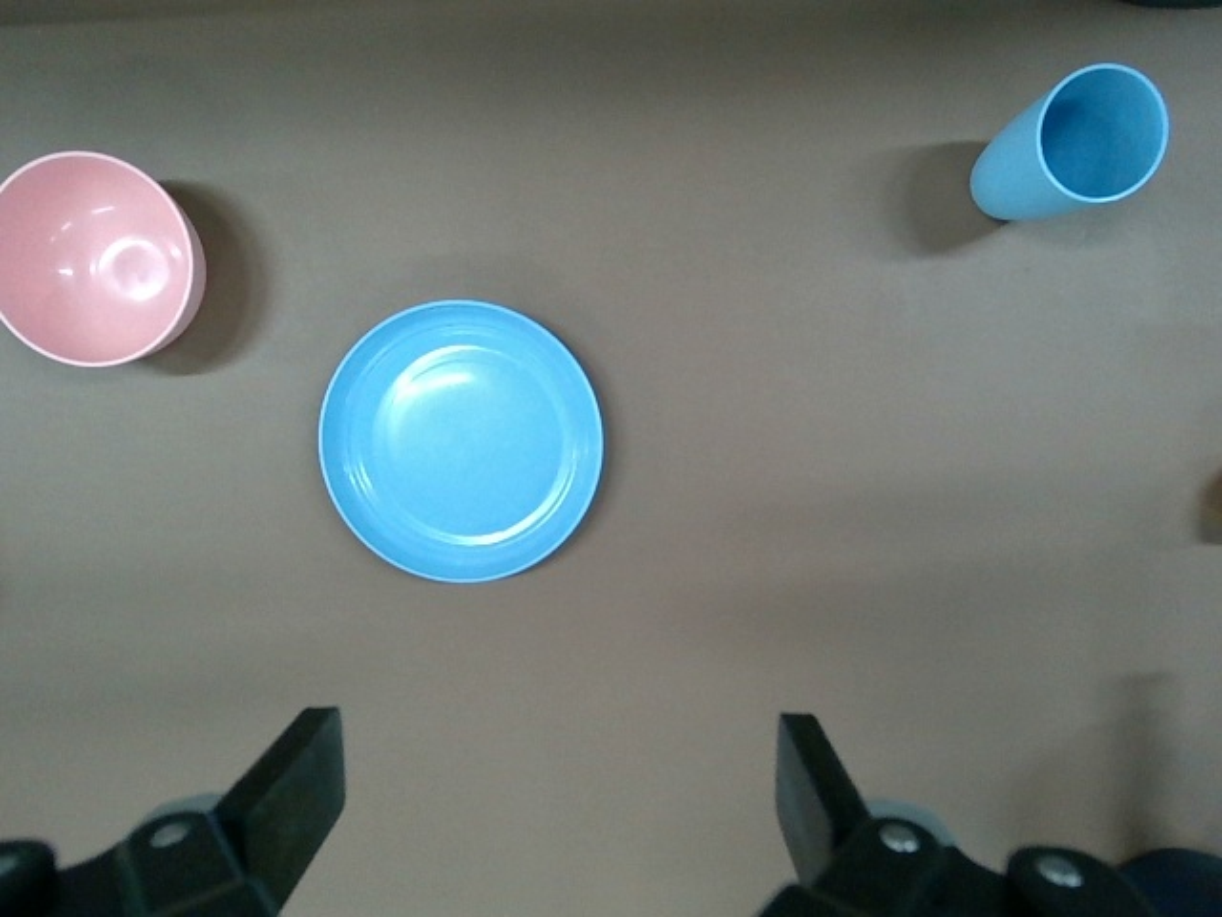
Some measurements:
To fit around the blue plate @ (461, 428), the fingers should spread 7.9 in.
